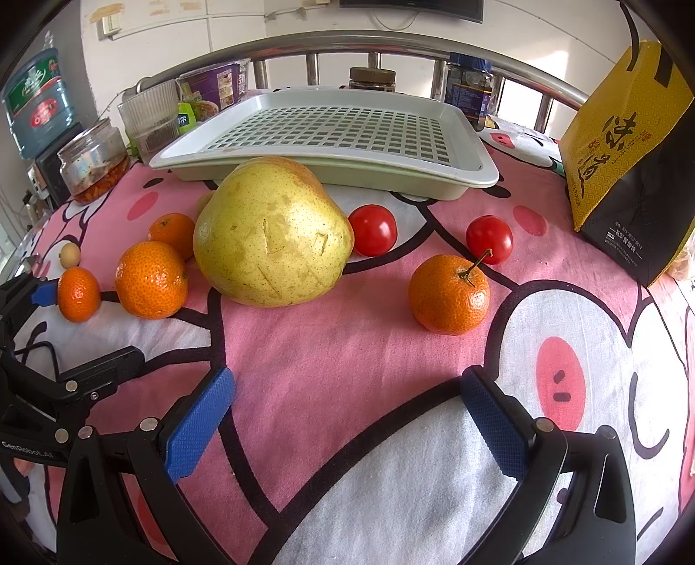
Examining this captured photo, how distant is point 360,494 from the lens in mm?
81

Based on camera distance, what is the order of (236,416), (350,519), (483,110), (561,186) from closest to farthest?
1. (350,519)
2. (236,416)
3. (561,186)
4. (483,110)

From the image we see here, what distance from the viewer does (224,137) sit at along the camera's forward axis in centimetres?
25.9

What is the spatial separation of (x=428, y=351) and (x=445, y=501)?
0.229ft

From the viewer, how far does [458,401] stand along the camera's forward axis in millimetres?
103

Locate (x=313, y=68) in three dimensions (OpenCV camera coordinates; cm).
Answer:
(-7.3, -50.2, 44.7)

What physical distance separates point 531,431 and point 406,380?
61 mm

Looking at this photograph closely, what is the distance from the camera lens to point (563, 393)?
0.10 metres

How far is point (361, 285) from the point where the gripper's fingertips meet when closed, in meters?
0.04

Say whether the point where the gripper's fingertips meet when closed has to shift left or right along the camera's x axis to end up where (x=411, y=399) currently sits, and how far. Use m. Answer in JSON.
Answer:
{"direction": "right", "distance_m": 0.027}

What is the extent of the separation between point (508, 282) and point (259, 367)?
0.15m

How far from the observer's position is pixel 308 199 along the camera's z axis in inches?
3.79

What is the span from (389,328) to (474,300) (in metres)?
0.04

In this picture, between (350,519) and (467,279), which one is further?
(467,279)

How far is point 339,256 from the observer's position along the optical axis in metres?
0.11

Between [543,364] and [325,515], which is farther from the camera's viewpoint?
[543,364]

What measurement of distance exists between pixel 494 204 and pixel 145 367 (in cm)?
27.3

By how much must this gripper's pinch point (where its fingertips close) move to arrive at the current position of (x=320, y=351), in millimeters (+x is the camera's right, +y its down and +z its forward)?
(-13, -9, -10)

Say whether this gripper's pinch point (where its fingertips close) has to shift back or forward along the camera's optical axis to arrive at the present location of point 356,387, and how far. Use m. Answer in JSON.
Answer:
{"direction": "back", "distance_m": 0.020}

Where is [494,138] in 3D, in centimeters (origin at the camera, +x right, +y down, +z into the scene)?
(21.5, -22.0, 29.7)

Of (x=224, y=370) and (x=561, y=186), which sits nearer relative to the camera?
(x=224, y=370)

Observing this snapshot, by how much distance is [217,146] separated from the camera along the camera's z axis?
244mm

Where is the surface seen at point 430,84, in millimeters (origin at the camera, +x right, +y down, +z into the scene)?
(189, -460, 445)

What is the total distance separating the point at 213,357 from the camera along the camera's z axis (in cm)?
11.5

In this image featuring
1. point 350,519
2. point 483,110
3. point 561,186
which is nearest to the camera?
point 350,519

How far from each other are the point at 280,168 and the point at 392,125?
0.24m

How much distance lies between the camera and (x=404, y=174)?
15.6 cm
